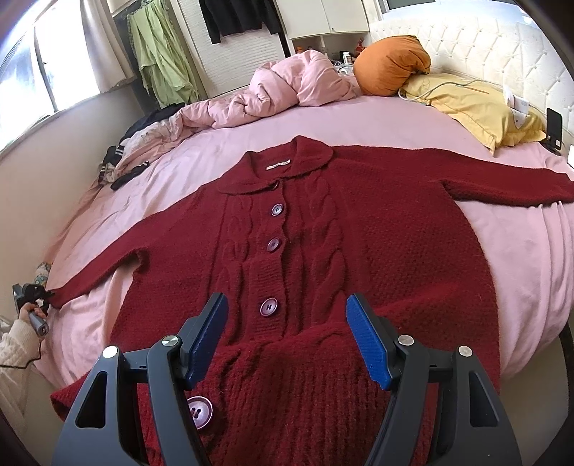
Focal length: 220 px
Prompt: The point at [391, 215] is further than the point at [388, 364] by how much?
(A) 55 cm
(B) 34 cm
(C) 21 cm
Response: C

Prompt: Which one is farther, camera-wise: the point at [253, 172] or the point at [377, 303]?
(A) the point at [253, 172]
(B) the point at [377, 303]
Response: A

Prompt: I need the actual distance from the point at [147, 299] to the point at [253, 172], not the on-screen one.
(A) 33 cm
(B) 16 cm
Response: A

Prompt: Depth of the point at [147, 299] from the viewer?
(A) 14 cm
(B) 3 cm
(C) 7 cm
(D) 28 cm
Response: D

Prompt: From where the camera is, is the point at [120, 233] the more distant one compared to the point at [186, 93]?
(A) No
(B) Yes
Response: A

